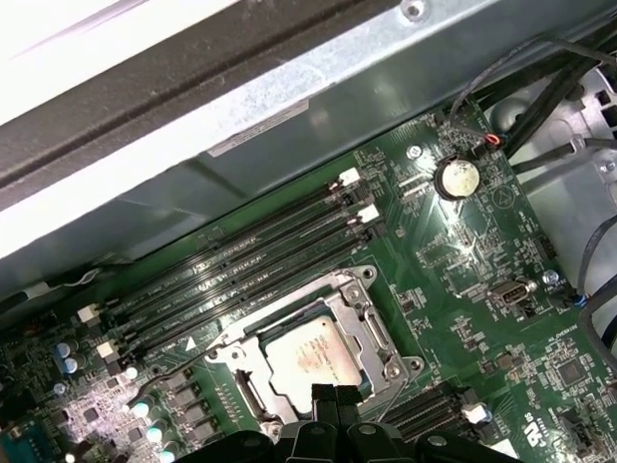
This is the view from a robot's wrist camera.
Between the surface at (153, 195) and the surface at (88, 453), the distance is 177 mm.
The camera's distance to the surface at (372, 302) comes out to 208 mm.
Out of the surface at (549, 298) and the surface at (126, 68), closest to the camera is the surface at (126, 68).
